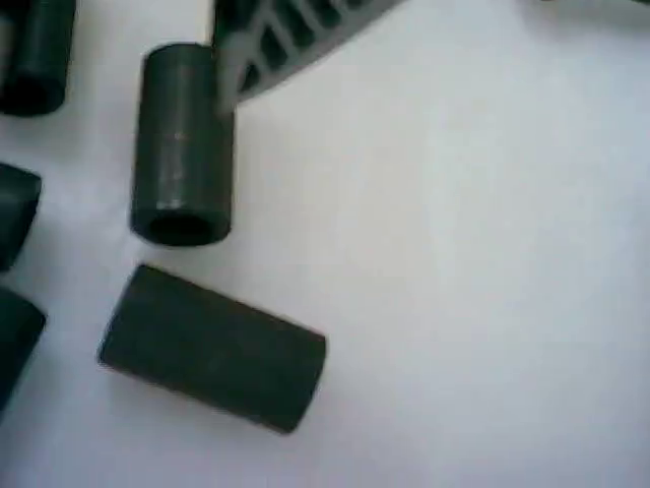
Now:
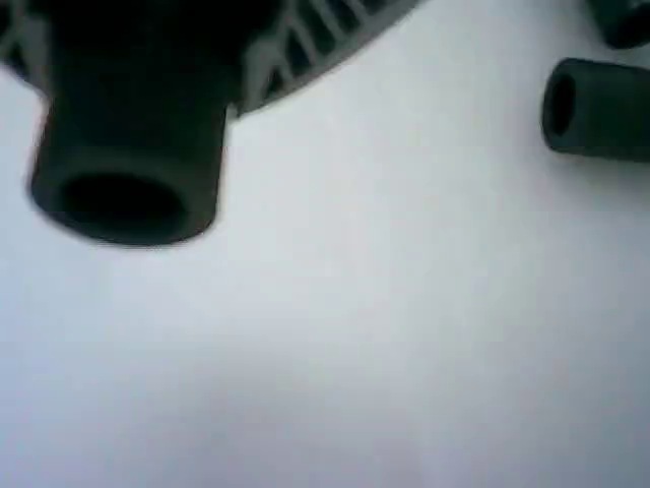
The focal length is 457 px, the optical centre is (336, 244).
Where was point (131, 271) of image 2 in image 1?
[414, 210]
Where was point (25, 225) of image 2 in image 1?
[331, 135]
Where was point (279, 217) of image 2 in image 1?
[587, 196]
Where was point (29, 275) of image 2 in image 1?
[310, 186]
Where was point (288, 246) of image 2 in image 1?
[582, 227]
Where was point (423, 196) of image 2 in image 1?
out of view
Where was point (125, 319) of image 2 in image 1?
[384, 256]
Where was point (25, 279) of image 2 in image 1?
[303, 189]
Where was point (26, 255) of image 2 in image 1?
[316, 166]
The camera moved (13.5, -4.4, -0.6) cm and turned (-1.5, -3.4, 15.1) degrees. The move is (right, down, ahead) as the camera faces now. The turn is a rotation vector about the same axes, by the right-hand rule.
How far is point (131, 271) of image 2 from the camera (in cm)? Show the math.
In image 1: (414, 210)
Lens distortion: small
Without the rotation = (414, 210) rotated by (1.5, 3.4, -15.1) degrees = (429, 175)
Disparity in x = 429 - 131 = 298 px
Pixels from centre = 429 - 336 = 93 px
Depth = (focal length * move right - pixels from centre * move ahead) / disparity = (457 * 13.5 - 93 * (-0.6)) / 298 = (6169.5 - (-55.8)) / 298 = 6225.3 / 298 = 20.9 cm
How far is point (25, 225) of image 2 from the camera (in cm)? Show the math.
In image 1: (331, 135)
Lens distortion: small
Without the rotation = (331, 135) rotated by (1.5, 3.4, -15.1) degrees = (328, 124)
Disparity in x = 328 - 25 = 303 px
Pixels from centre = 328 - 336 = -8 px
Depth = (focal length * move right - pixels from centre * move ahead) / disparity = (457 * 13.5 - (-8) * (-0.6)) / 303 = (6169.5 - 4.8) / 303 = 6164.7 / 303 = 20.3 cm
